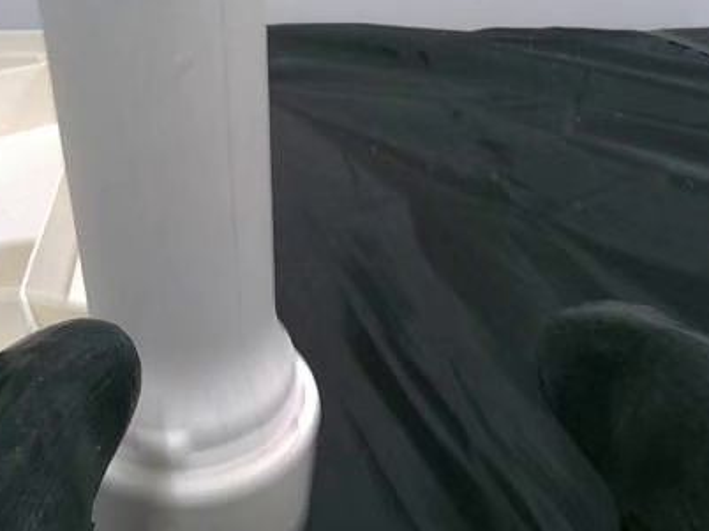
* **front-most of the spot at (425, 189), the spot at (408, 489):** spot at (408, 489)
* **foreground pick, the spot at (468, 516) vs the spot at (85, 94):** spot at (85, 94)
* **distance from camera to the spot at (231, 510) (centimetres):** 14
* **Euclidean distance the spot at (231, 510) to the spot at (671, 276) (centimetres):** 21
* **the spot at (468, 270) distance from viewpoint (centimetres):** 28
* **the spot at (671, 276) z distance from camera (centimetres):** 28
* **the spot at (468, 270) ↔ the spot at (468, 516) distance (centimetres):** 12
